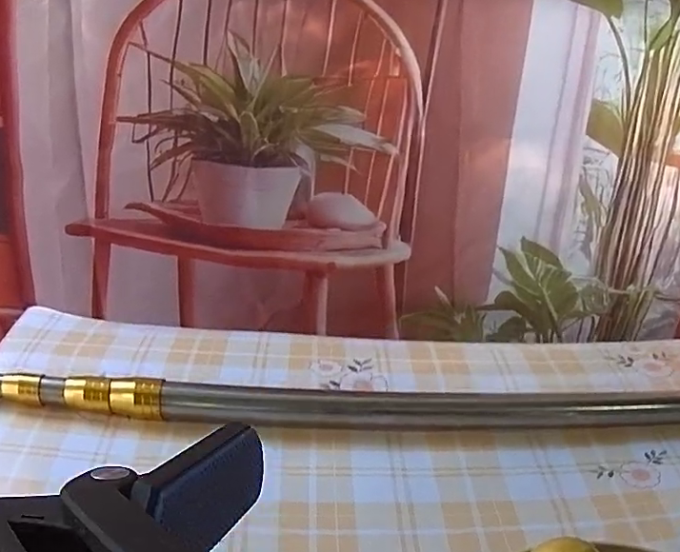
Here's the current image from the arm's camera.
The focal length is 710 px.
<question>Work out how far point (668, 134) is from the camera's viewpoint. (Unit: centimetres) Round it. Write numbers in words.</question>
<answer>Eighty-three centimetres.</answer>
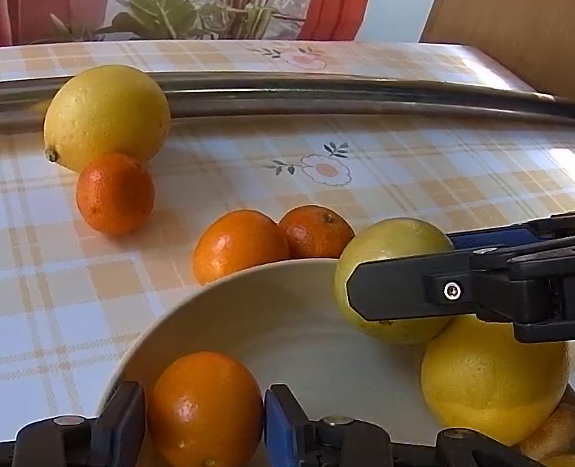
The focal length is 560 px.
<question>Work out how far point (97, 445) is from the camera's viewpoint. (Unit: centimetres) Round it. Write numbers in words.</question>
<answer>Ten centimetres.</answer>
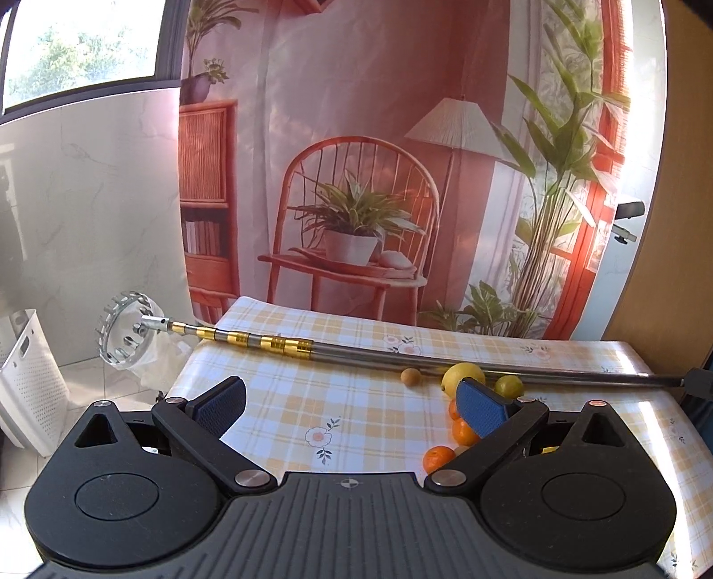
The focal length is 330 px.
<question>Work out how far point (361, 135) is from the camera's viewpoint. (Unit: centimetres) Round it. Write numbers in words.</question>
<answer>Seventy-two centimetres.</answer>
